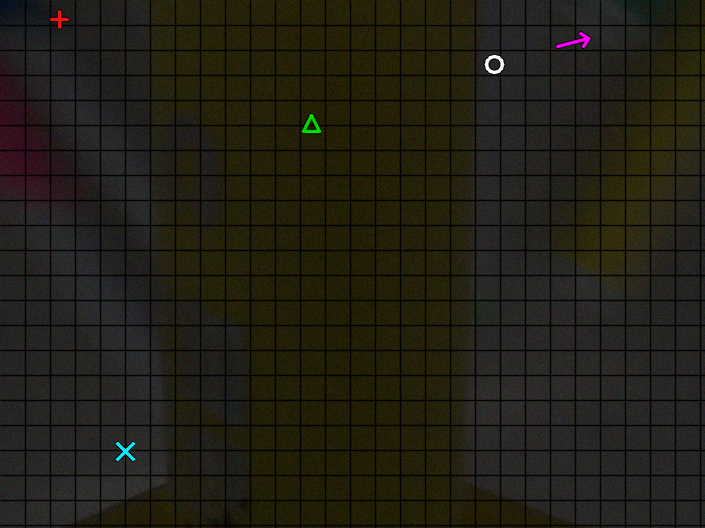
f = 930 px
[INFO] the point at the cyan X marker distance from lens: 19.0 centimeters
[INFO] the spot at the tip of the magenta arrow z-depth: 18.8 centimeters
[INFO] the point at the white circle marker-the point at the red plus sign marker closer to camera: the point at the red plus sign marker
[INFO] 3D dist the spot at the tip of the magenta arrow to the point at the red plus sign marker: 10.5 centimeters
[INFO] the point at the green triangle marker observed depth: 4.6 centimeters
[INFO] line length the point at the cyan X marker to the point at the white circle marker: 10.8 centimeters
